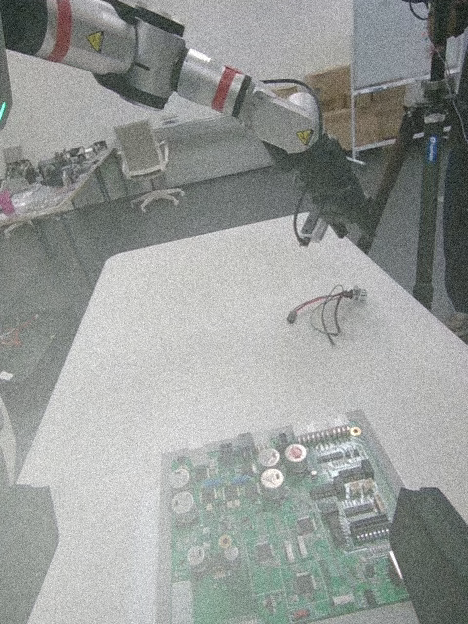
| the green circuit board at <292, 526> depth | 28 centimetres |
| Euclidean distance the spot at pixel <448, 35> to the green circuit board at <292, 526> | 107 centimetres |
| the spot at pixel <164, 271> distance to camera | 109 centimetres |
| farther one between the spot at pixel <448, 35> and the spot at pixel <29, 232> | the spot at pixel <29, 232> |
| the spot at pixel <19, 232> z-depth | 477 centimetres |
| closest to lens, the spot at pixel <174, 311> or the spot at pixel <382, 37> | the spot at pixel <174, 311> |
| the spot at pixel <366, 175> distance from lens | 403 centimetres |
